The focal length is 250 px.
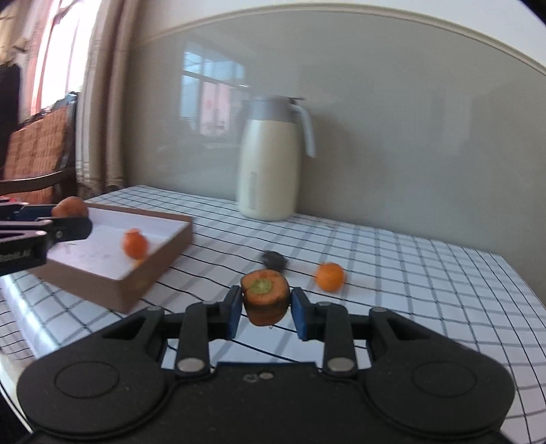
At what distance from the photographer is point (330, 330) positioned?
0.08 m

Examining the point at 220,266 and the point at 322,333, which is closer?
the point at 322,333

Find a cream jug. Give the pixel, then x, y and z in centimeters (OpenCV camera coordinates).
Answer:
(270, 161), at (0.6, -14.6, 50.6)

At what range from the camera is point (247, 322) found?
261 mm

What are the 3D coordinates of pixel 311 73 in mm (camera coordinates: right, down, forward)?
(106, -382, 520)

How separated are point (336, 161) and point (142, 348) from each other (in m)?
0.58

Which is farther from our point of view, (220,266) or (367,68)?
(367,68)

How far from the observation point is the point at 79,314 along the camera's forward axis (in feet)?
0.73

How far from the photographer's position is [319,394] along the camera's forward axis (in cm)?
4.8

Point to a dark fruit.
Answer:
(274, 259)

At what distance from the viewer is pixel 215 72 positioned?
1.983 ft

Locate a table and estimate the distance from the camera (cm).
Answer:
(427, 273), 37.3 cm

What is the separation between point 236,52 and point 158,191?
1.546 feet

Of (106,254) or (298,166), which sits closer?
(106,254)

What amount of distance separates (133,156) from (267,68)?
56.4 cm

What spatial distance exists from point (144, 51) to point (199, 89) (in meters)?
0.34

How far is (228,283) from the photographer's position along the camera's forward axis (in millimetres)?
326

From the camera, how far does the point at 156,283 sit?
306 millimetres

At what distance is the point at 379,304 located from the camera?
0.30 m

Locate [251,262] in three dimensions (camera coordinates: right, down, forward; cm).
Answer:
(-2.3, 4.5, 38.3)
